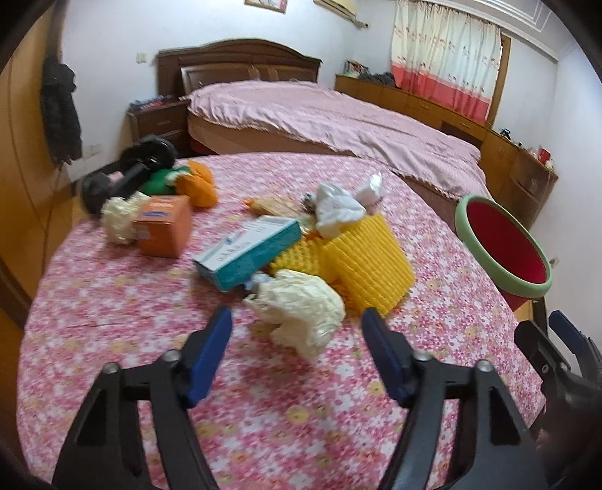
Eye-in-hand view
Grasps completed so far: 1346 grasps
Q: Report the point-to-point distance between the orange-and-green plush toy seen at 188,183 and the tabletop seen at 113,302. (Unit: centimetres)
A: 15.3
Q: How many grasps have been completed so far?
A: 1346 grasps
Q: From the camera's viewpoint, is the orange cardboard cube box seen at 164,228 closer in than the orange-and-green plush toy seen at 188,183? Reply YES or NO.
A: YES
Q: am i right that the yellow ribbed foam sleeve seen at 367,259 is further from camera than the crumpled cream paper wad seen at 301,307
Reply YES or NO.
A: YES
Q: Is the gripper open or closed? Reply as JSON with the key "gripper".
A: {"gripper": "open"}
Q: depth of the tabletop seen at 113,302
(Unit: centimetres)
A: 15.6
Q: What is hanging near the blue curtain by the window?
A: The curtain isn't blue; it's cream and red.
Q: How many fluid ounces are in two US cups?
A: 16 fluid ounces
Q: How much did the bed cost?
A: Can't tell from the photo.
